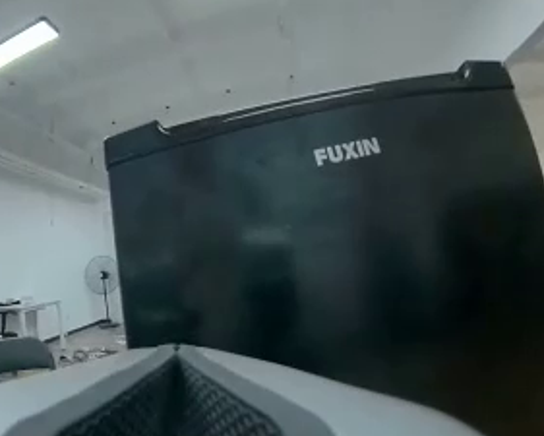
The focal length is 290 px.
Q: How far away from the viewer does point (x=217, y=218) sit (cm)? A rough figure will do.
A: around 23 centimeters
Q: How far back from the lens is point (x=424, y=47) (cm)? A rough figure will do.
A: around 314 centimeters
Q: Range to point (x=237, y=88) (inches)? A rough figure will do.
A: around 179 inches
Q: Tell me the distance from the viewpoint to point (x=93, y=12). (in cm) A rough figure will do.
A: around 221 centimeters
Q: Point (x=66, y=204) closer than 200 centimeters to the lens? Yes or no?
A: no
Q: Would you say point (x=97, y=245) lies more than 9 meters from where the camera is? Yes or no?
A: no
